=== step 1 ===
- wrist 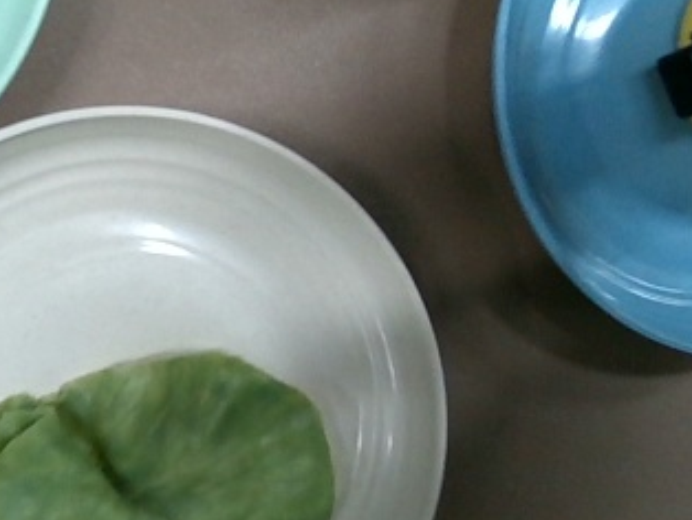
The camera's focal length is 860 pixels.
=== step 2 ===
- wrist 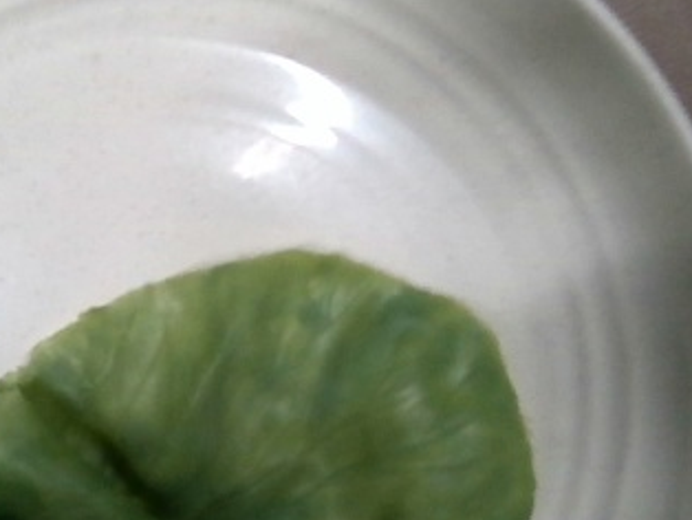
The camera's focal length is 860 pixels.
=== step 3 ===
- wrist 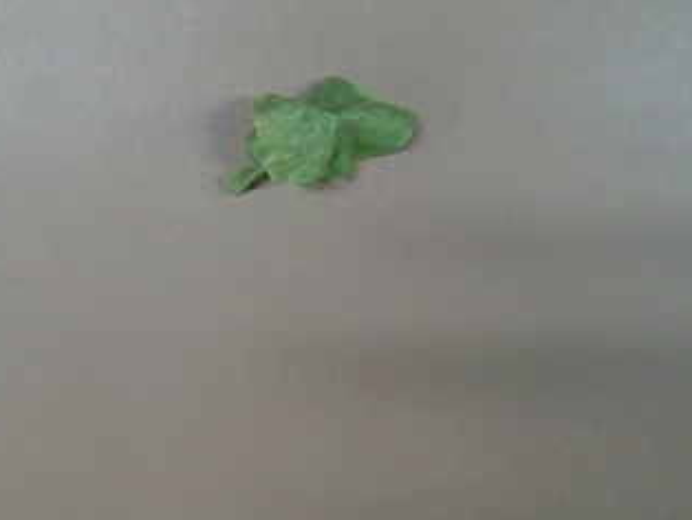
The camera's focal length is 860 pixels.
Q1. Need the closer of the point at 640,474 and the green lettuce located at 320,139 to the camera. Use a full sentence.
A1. For the point at 640,474 versus the green lettuce located at 320,139, closer to the camera is the green lettuce located at 320,139.

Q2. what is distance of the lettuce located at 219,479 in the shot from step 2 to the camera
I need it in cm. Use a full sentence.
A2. Looking through the camera, the lettuce located at 219,479 in the shot from step 2 is about 14.0 cm away.

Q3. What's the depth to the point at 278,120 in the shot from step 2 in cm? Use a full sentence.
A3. The distance from the camera to the point at 278,120 in the shot from step 2 comes out to 15.7 cm.

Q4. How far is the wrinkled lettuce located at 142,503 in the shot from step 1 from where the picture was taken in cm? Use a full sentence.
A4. In camera coordinates, the wrinkled lettuce located at 142,503 in the shot from step 1 has a depth of 25.4 cm.

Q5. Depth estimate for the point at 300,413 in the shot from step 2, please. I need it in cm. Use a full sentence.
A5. The distance between the lens and the point at 300,413 in the shot from step 2 is 14.3 cm.

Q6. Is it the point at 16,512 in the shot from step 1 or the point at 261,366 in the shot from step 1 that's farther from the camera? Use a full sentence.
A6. Of the point at 16,512 in the shot from step 1 and the point at 261,366 in the shot from step 1, the camera is farther from the point at 261,366 in the shot from step 1.

